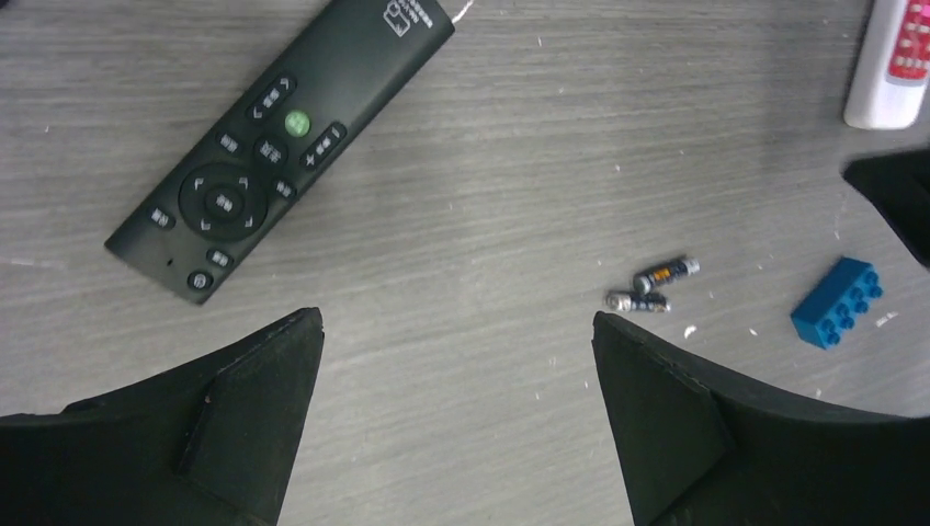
The distance from the fingertips to the black remote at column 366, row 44 is 11.1 cm.
